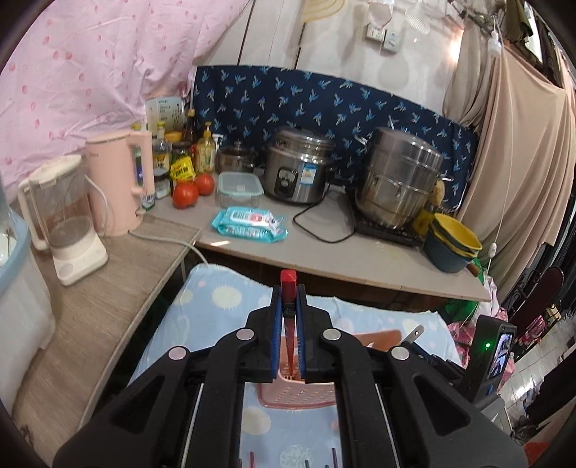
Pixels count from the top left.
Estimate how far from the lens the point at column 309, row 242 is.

0.634 metres

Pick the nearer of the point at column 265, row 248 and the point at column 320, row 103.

the point at column 265, row 248

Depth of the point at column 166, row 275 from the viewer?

0.385 metres

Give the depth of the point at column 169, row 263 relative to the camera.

0.413 metres

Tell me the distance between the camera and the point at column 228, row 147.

0.914 metres

